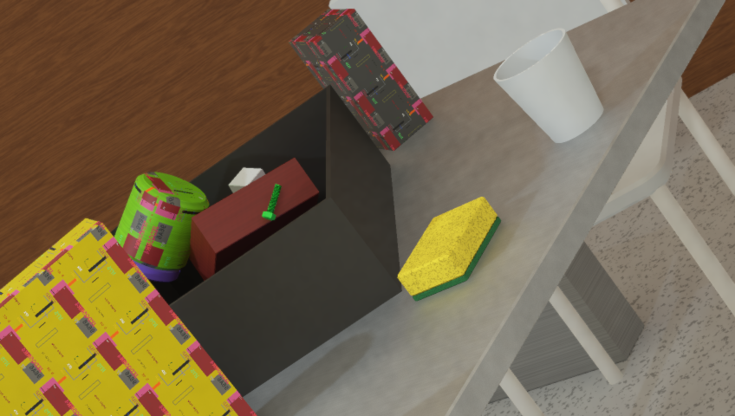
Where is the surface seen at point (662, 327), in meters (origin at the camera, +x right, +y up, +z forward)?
(0.531, -0.214, 3.733)

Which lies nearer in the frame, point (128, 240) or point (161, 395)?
point (161, 395)

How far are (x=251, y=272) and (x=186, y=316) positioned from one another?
0.079 meters

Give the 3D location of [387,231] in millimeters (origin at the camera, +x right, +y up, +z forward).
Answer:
(20, -25, 2150)

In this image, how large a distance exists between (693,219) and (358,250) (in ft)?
6.968

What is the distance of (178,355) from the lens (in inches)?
66.44

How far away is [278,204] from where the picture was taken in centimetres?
224.9

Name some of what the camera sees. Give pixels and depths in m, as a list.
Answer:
- cup (551, 86): 2.063 m
- box (361, 76): 2.429 m

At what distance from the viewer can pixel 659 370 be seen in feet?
11.809

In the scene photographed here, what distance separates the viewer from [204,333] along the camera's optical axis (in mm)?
2046

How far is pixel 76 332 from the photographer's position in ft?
5.431

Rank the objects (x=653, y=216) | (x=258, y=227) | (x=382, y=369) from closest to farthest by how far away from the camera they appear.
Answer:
(x=382, y=369), (x=258, y=227), (x=653, y=216)

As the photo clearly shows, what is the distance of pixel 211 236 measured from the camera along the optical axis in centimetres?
222.7

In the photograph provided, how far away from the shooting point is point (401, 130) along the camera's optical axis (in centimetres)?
245.1

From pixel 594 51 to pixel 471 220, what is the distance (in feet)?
1.264

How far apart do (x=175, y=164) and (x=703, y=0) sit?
2.831 metres

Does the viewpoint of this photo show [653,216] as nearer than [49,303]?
No

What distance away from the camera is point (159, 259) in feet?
7.520
